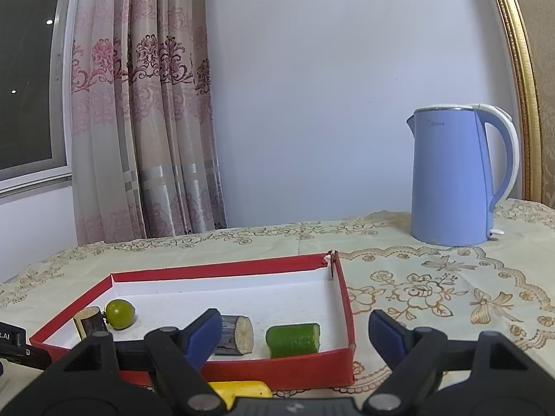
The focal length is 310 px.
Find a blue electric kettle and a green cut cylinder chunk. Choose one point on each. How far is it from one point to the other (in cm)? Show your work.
Blue electric kettle: pixel (454, 200), depth ≈ 44.2 cm
Green cut cylinder chunk: pixel (289, 339), depth ≈ 21.6 cm
Difference across the image ≈ 29.3 cm
Depth difference = 44.2 - 21.6 = 22.6 cm
Total distance = √(difference across the image² + depth difference²) = √(29.3² + 22.6²) = 37.0 cm
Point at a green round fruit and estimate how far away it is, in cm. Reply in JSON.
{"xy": [119, 312], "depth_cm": 28.9}
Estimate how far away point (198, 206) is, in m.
1.206
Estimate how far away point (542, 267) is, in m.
0.317
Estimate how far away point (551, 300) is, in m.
0.245
